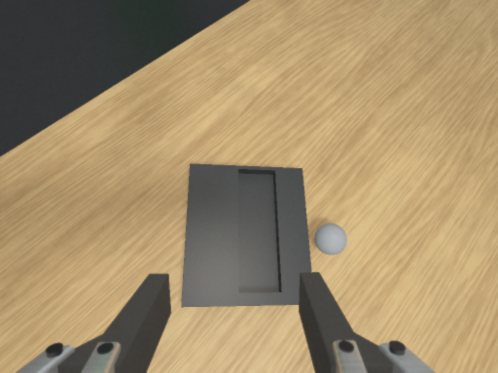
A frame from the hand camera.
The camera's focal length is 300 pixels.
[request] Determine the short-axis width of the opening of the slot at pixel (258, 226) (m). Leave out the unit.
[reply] 0.05
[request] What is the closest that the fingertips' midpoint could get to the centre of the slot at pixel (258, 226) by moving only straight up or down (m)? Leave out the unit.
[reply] 0.10
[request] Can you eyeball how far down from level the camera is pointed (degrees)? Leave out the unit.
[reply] 67
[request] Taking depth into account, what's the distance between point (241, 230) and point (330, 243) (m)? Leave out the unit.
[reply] 0.11
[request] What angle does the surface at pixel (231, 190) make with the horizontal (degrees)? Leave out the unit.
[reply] 0
